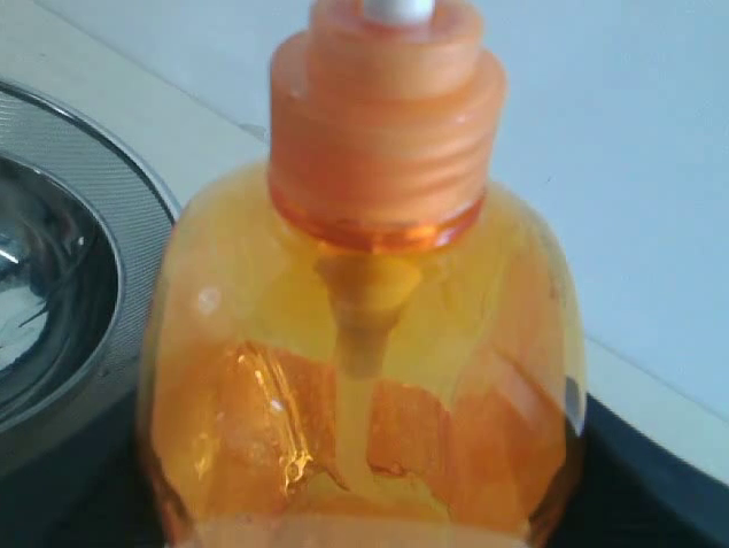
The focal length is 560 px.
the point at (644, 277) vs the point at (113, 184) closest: The point at (113, 184).
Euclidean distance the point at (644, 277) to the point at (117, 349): 14.6 inches.
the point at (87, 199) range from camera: 9.9 inches.
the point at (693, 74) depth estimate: 12.9 inches.
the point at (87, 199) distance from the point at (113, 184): 0.5 inches.
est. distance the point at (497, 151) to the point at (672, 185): 4.5 inches.
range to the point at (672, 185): 14.8 inches.
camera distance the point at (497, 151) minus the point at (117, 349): 6.9 inches.
